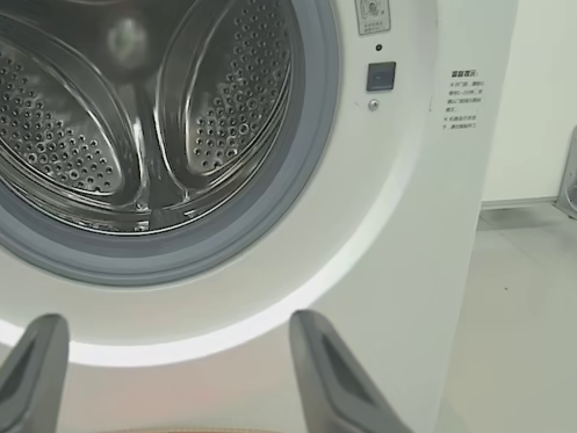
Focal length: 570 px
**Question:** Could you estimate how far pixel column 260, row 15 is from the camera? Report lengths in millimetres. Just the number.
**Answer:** 428

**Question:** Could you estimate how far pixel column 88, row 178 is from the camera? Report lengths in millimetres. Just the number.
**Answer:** 473

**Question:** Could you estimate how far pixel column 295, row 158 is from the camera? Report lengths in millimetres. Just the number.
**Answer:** 482

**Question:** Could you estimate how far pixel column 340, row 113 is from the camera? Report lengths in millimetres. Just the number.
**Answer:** 475

